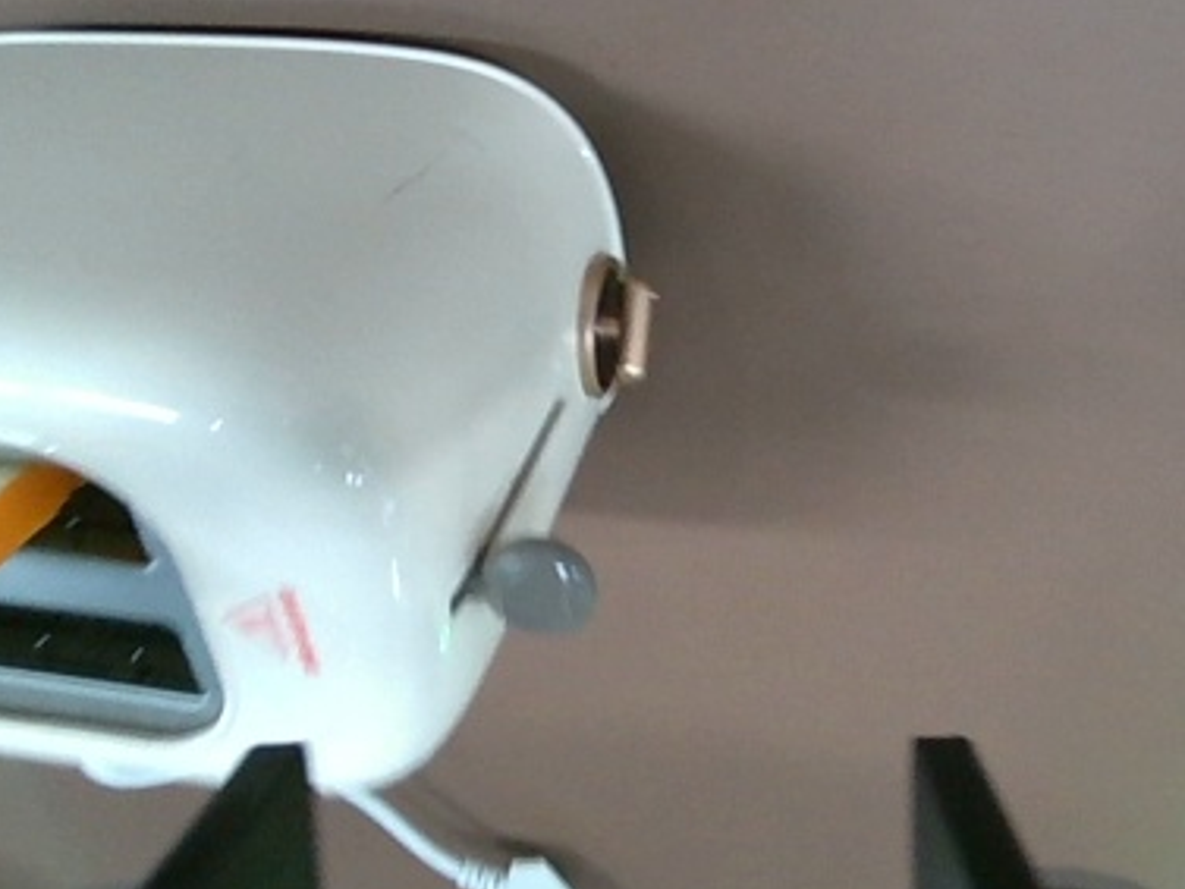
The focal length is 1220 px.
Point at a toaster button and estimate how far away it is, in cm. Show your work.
Position in the image: (532, 589)
Edges: (488, 562), (591, 610)
Span in pixels = √((591 − 488)² + (610 − 562)²) = 114 px
Physical span ≈ 2.5 cm
Depth = focal length × physical span ÷ span in pixels = 1220 × 2.5 ÷ 114 = 26.8 cm
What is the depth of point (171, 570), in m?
0.239
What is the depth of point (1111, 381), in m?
0.370
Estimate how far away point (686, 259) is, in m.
0.373
